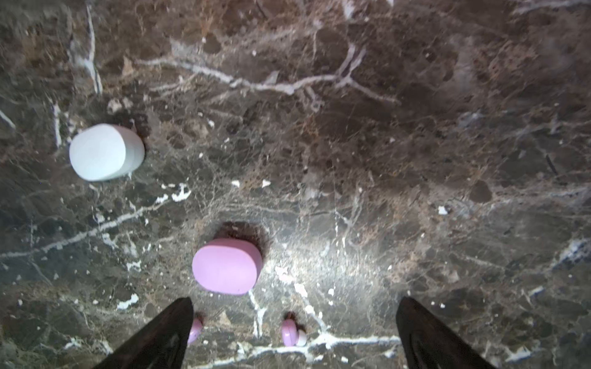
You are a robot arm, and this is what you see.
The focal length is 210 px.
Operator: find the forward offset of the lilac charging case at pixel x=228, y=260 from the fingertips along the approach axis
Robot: 70mm
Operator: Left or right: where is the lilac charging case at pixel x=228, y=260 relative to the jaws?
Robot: left
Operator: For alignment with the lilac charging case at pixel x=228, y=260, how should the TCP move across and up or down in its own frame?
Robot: left by 52mm, down by 40mm
